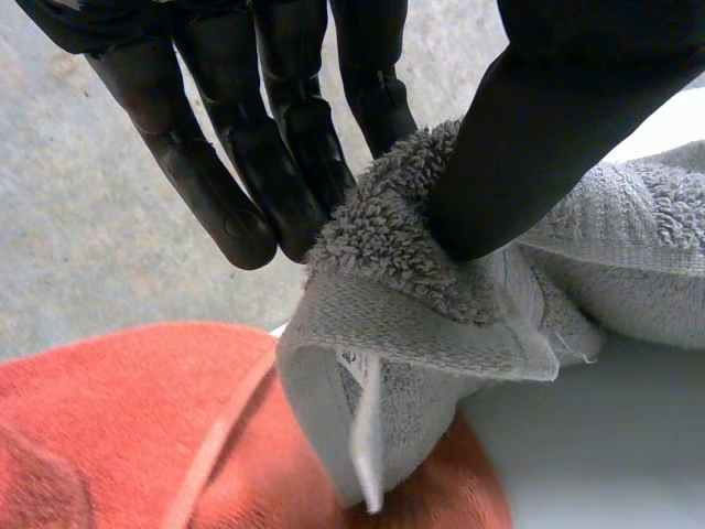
the orange cloth at (133, 431) further than 5.7 inches from cam
Answer yes or no.
Answer: Yes
Point (195, 237) vs point (2, 379): is the first one nearer the camera? Answer yes or no.
Answer: No
Of the two, point (193, 419) and point (335, 106), which one is farther back?
Answer: Point (335, 106)
Can you tell how far point (80, 294) is from the camera (inches)?
Answer: 21.2 inches
Measure the straight-line distance from point (193, 419) to the orange cloth at (133, 431). In inches, please.
Answer: 1.1 inches
What's the range from the camera to point (205, 505) (inches)?
Answer: 7.1 inches
